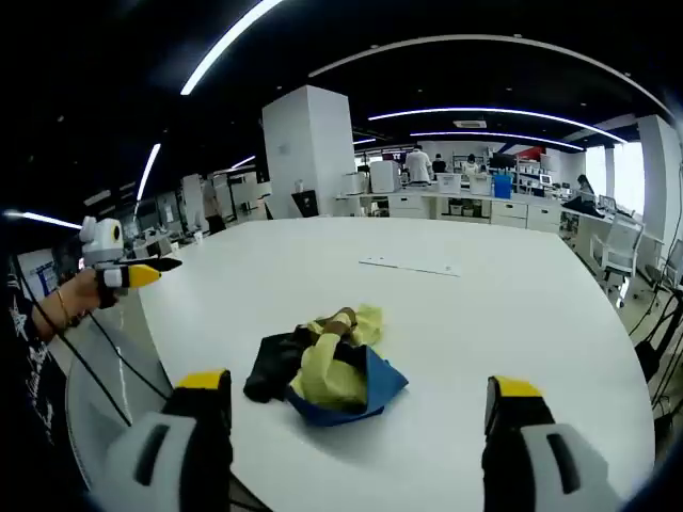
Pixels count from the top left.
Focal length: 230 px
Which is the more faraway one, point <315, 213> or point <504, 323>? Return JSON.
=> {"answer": "point <315, 213>"}
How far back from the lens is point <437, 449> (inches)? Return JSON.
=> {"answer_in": 6.6}
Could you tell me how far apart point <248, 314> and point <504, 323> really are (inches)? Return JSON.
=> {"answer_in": 20.8}
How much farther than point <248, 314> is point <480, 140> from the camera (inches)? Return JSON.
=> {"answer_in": 176.4}
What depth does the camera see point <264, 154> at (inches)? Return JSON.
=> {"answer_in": 122.8}
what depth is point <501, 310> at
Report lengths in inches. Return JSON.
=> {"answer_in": 14.3}
